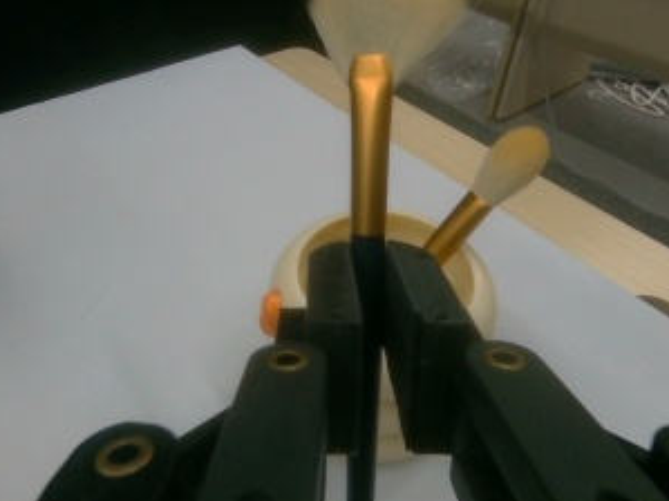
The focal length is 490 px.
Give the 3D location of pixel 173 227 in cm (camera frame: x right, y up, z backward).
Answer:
(-12.8, 1.9, -38.3)

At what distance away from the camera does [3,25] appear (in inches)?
21.90

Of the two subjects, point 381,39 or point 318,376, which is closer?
point 318,376

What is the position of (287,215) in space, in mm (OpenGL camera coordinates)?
(-39, 28, -397)

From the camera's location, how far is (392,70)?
0.088 meters

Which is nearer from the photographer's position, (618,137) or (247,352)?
(247,352)

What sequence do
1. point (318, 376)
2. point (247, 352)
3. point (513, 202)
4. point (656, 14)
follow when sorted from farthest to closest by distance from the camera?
point (656, 14) > point (513, 202) > point (247, 352) > point (318, 376)

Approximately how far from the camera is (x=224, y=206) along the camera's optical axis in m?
0.403

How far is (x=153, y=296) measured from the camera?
0.332 m

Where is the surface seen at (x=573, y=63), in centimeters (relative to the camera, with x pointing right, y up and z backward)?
(100.0, 78.4, -205.0)

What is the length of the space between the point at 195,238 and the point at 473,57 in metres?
2.252

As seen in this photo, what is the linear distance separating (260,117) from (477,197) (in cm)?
34.2

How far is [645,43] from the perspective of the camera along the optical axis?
1.443m

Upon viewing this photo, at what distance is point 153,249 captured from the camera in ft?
1.196

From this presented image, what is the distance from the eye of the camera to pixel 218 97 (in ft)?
1.748

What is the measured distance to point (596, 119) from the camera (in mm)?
2014

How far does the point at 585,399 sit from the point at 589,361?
0.029 meters

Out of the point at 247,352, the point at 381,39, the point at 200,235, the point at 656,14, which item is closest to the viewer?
the point at 381,39

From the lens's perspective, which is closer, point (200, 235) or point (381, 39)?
point (381, 39)

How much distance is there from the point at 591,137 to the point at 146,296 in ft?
6.591

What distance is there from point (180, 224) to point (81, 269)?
7.9 cm

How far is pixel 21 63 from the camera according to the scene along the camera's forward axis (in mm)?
586

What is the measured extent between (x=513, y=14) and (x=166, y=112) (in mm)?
1575
